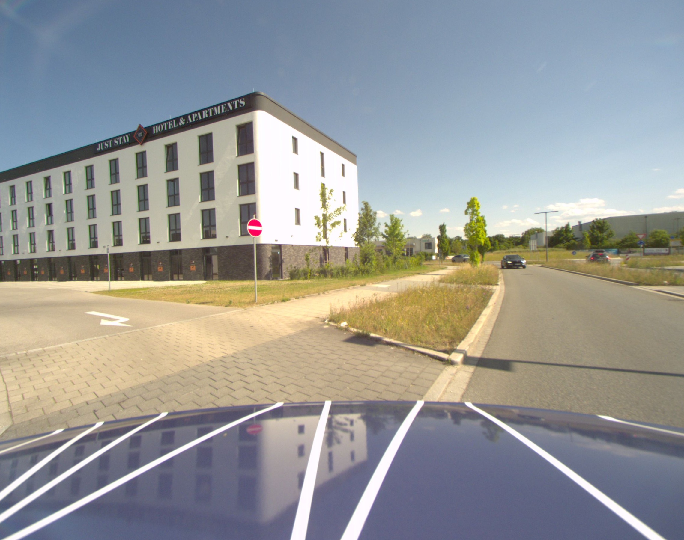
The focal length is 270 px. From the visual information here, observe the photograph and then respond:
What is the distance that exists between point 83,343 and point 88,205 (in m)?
33.2

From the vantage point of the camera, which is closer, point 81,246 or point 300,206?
point 300,206

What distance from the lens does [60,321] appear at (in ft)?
26.7

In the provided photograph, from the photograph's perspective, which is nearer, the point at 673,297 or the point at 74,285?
the point at 673,297

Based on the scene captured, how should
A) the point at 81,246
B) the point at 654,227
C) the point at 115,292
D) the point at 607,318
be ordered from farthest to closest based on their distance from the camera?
the point at 654,227
the point at 81,246
the point at 115,292
the point at 607,318

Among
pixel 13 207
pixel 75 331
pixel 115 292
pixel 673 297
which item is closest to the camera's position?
pixel 75 331

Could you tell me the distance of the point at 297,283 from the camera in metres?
16.0

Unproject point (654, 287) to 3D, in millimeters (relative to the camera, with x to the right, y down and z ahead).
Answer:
(12302, 682, 11503)

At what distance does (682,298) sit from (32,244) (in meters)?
54.8

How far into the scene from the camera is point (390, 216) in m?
31.5

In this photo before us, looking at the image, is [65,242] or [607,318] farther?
[65,242]

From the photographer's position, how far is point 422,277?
23316 millimetres

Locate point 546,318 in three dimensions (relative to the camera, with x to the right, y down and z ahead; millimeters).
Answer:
(5306, 1250, 7468)

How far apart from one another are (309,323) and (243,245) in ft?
54.6

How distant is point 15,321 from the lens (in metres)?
8.75

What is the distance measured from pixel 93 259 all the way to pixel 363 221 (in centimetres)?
2927

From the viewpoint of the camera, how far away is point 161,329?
628cm

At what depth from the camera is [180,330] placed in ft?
20.1

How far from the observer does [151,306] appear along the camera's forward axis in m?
10.3

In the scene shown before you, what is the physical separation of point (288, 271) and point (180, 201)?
453 inches

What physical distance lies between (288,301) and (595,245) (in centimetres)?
9125

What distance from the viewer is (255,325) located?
6.56 m

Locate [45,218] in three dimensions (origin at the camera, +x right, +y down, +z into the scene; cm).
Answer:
(-3572, -619, 3077)
